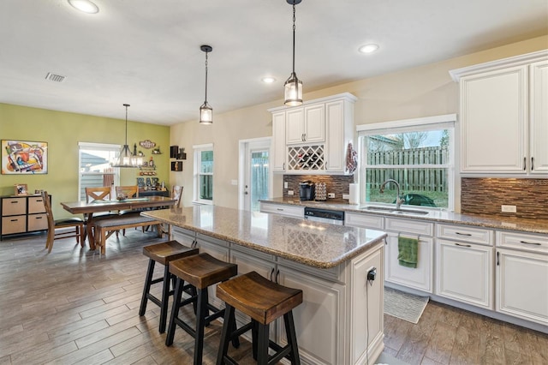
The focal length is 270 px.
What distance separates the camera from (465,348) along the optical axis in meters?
2.10

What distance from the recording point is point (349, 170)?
3.80m

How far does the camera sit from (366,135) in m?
3.91

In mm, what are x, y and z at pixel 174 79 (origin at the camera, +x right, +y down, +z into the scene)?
(-1457, -1507, 3883)

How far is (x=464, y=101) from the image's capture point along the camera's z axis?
2.78 meters

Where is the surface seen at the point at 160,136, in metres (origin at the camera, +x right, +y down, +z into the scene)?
(-3.19, -1.29, 7.48)

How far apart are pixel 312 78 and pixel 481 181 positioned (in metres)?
2.47

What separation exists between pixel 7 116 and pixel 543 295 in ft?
27.6

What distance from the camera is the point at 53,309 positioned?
2627 millimetres

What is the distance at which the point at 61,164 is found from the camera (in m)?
5.90

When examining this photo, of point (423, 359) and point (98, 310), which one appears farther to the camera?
point (98, 310)

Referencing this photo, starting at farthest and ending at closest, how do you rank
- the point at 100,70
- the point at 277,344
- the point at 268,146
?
1. the point at 268,146
2. the point at 100,70
3. the point at 277,344

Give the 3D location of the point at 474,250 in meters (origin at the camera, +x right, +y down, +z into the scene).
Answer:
(1.90, 0.65, 2.52)

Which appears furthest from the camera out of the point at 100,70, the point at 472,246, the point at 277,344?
the point at 100,70

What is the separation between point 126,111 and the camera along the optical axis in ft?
19.2

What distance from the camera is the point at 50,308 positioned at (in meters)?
2.66

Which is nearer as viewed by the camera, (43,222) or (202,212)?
(202,212)

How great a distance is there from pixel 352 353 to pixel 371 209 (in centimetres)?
201

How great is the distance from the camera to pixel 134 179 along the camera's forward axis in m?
7.00

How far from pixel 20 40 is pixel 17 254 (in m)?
3.34

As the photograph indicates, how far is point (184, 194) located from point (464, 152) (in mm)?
6239

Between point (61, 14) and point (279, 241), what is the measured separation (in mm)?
2687
